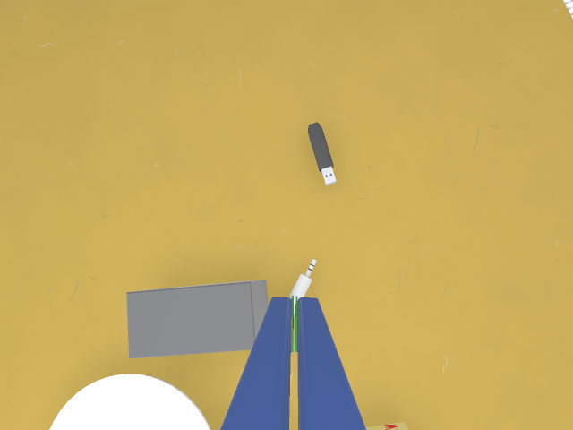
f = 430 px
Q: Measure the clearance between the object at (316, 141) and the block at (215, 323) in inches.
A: 3.3
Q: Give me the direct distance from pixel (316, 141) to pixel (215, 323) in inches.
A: 5.9
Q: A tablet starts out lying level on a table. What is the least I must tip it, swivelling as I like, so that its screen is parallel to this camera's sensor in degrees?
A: 9
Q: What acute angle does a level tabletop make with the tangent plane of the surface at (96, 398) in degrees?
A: 55
